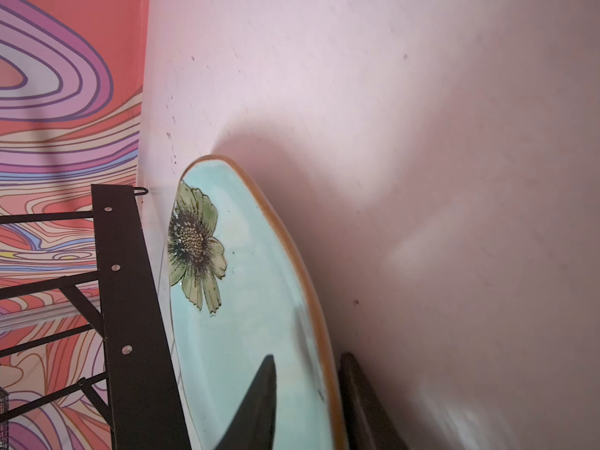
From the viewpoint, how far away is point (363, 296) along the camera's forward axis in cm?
8.8

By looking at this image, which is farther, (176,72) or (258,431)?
(176,72)

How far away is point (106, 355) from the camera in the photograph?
0.233 m

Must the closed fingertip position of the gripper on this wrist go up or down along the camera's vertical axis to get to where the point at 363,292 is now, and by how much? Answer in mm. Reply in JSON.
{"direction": "up", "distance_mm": 28}

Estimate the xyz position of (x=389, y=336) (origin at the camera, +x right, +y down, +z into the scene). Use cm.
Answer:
(2.9, 3.4, 8.1)

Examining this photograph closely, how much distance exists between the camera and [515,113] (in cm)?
5.2

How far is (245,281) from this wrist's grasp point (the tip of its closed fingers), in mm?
54

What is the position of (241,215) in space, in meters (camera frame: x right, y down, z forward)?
(-0.029, -0.005, 0.127)

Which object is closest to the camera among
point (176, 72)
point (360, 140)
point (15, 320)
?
point (360, 140)

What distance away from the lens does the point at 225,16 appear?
149 millimetres

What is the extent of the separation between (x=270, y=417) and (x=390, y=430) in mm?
32

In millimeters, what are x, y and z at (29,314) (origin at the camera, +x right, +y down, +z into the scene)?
(-817, 252, 772)

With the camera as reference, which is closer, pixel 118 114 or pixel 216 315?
pixel 216 315

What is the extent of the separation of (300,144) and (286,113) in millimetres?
17

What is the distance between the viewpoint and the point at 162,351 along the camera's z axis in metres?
0.254

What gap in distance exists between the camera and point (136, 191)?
1.390 feet

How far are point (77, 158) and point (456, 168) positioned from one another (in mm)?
606

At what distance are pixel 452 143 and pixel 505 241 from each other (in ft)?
0.082

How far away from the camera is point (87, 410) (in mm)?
738

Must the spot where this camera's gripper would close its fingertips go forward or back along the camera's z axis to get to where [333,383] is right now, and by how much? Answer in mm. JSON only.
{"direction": "back", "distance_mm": 19}

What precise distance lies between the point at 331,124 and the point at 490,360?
80mm

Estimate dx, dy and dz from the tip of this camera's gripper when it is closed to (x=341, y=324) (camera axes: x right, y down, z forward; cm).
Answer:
(1.5, -1.4, 0.3)

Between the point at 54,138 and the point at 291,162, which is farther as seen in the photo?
the point at 54,138

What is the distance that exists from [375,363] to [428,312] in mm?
28

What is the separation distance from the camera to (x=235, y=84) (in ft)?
0.479

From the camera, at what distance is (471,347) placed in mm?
63

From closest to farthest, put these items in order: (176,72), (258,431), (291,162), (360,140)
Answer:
(258,431), (360,140), (291,162), (176,72)
